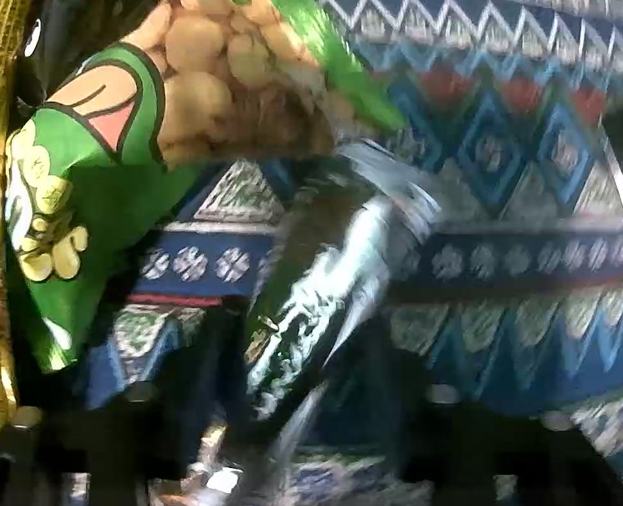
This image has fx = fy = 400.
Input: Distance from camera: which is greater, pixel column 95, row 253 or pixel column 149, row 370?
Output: pixel column 149, row 370
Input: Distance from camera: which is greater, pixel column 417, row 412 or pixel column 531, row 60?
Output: pixel column 531, row 60
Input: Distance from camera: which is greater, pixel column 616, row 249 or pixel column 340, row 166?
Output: pixel column 616, row 249
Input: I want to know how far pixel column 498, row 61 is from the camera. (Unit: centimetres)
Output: about 13.3 cm
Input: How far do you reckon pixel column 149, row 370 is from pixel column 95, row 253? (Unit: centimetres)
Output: about 4.6 cm
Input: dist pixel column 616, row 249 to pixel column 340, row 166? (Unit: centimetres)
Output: about 13.0 cm
